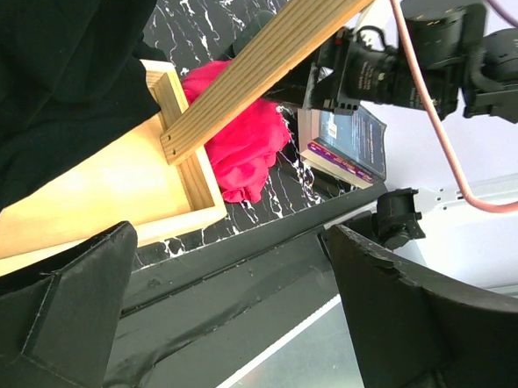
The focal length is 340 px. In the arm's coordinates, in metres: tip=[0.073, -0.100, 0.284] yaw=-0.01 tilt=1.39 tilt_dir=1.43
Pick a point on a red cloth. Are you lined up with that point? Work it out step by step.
Red cloth: pixel (243, 148)
Going straight down, the gripper lands at: (77, 300)
Gap right in the image ~ 0.174 m
Gap up in the image ~ 0.225 m
Image right, in the arm's axes = (cos(yaw), sin(yaw)) = (cos(-0.01), sin(-0.01)) = (1.000, -0.010)
Image up, in the arm's axes = (-sin(yaw), cos(yaw)) = (0.010, 1.000)
Move = gap right * image right + gap up * image up = 0.174 * (1.000, -0.010) + 0.225 * (0.010, 1.000) = (0.176, 0.223) m
Target = tip + move = (0.073, -0.100) + (0.176, 0.223) = (0.249, 0.123) m
Distance to move = sqrt(0.176**2 + 0.223**2) = 0.284 m
Lined up (within 0.02 m)? 0.284 >= 0.02, so no
